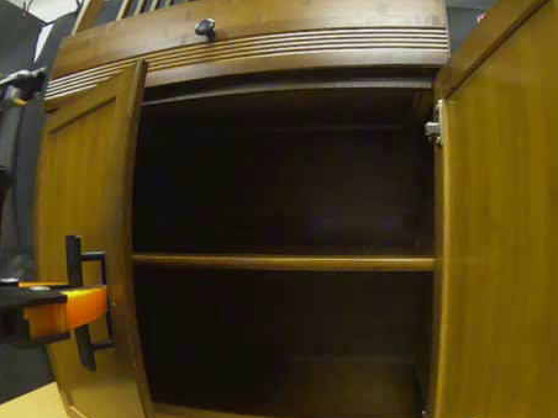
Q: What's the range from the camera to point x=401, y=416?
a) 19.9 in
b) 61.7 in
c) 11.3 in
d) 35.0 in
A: a) 19.9 in
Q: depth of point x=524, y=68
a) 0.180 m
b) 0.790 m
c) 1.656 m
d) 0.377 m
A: a) 0.180 m
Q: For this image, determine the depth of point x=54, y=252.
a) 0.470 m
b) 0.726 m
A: a) 0.470 m
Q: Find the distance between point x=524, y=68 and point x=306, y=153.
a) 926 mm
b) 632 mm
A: b) 632 mm
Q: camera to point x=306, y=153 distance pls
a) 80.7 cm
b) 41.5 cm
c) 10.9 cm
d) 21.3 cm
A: a) 80.7 cm
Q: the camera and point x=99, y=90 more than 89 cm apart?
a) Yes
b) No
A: b) No
